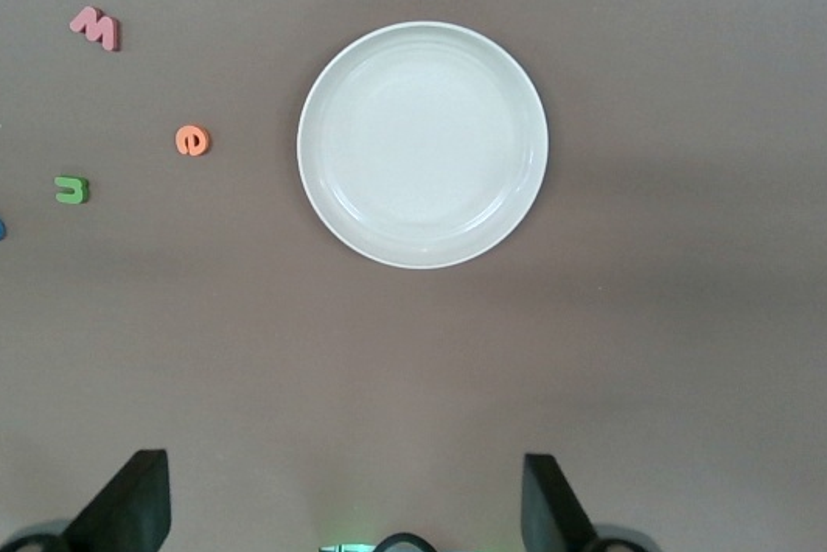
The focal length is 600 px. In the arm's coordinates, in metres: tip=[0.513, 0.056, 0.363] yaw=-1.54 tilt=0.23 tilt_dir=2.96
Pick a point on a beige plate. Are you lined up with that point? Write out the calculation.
Beige plate: at (423, 145)
Spot straight below the gripper: (393, 174)
Error right in the picture ~ 0.025 m
Error up in the picture ~ 0.024 m
Picture right, in the arm's axes = (cos(yaw), sin(yaw)) = (cos(-1.54), sin(-1.54)) = (0.031, -1.000)
Picture up, in the arm's axes = (-sin(yaw), cos(yaw)) = (1.000, 0.031)
Move = error right * picture right + error up * picture up = 0.025 * (0.031, -1.000) + 0.024 * (1.000, 0.031) = (0.025, -0.024) m
New position = tip + move = (0.513, 0.056) + (0.025, -0.024) = (0.538, 0.032) m
Length of the move = sqrt(0.025**2 + (-0.024)**2) = 0.035 m
Lined up (within 0.02 m)? 0.035 >= 0.02, so no
